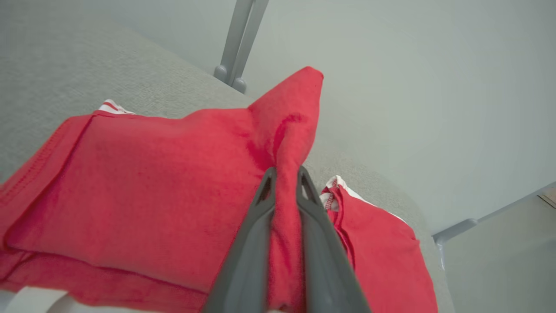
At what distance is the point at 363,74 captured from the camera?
1.865 feet

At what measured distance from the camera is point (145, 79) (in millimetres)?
277

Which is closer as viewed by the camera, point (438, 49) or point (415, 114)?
point (438, 49)

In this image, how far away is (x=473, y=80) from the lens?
0.51 meters

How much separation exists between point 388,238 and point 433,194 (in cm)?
65.6

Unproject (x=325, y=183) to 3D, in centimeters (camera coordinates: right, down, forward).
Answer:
(6.9, 4.0, 30.9)

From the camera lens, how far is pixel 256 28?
1.859 ft

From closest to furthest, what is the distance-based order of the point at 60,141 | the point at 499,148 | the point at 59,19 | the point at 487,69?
the point at 60,141 → the point at 59,19 → the point at 487,69 → the point at 499,148

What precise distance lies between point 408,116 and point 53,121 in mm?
720

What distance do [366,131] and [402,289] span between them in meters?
0.53

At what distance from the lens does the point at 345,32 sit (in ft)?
1.71

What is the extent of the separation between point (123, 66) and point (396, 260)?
40.4cm

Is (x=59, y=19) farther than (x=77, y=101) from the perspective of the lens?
Yes

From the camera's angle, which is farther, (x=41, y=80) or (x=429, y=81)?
(x=429, y=81)

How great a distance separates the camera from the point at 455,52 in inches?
19.12

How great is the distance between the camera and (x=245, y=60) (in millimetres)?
626

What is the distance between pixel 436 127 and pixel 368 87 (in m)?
0.23

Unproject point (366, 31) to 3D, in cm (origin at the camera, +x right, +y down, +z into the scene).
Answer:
(21.4, -29.9, 50.8)

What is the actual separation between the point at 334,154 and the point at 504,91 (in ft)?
1.65

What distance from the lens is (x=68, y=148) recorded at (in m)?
0.14

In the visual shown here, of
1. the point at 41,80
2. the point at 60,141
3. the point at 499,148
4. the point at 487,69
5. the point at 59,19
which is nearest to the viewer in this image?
the point at 60,141

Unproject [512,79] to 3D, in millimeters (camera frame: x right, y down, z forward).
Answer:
(567, -183, 485)

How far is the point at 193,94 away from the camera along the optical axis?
30.2 cm
